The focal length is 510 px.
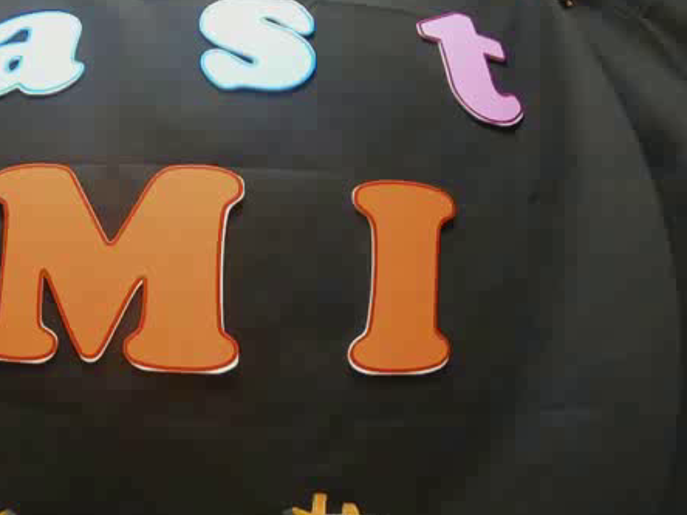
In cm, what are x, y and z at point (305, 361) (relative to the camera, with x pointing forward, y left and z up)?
(66.5, 4.8, -15.8)

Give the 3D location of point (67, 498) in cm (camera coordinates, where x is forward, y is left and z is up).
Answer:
(53.1, 35.4, -38.3)

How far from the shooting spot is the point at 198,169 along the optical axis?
0.696 metres

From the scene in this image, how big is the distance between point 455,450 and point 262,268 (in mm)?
426

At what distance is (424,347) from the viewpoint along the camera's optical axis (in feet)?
2.315

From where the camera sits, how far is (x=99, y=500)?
1.791 ft

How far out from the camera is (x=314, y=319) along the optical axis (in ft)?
2.236

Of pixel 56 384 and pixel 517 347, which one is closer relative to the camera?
pixel 56 384

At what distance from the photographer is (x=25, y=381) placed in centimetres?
55.0

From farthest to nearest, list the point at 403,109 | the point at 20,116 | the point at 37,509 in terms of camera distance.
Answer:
the point at 403,109 → the point at 20,116 → the point at 37,509

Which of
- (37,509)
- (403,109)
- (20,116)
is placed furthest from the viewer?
(403,109)

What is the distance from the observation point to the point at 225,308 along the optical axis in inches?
25.63

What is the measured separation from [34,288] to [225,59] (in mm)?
537

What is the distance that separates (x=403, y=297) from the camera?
715 millimetres

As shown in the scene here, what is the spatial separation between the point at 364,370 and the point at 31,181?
578 mm

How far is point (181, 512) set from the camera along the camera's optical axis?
0.579m

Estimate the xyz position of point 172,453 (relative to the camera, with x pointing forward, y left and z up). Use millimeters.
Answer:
(589, 214, -300)

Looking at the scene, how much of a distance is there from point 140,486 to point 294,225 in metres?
0.470

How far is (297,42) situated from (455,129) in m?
0.324

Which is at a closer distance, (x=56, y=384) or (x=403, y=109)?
(x=56, y=384)

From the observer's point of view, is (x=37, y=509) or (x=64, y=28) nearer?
(x=37, y=509)

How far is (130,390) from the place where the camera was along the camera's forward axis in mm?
591

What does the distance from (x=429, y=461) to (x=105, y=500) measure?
0.473 meters
